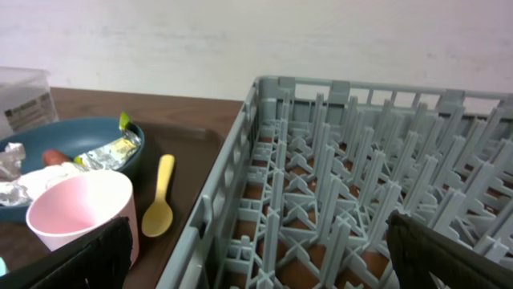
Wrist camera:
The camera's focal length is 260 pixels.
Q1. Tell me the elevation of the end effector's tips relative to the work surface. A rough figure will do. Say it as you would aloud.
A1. sixteen centimetres

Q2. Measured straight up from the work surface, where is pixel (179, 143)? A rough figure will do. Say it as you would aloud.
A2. zero centimetres

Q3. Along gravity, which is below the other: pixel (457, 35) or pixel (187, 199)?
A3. pixel (187, 199)

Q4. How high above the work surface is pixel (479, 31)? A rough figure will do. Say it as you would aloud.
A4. eighteen centimetres

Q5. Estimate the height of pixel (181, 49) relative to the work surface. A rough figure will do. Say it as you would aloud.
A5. eleven centimetres

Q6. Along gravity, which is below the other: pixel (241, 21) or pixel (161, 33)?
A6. pixel (161, 33)

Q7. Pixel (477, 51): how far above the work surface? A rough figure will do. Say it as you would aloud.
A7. fourteen centimetres

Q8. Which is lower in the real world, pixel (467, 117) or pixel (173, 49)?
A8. pixel (467, 117)

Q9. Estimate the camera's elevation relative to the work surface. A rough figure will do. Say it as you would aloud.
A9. twenty-four centimetres

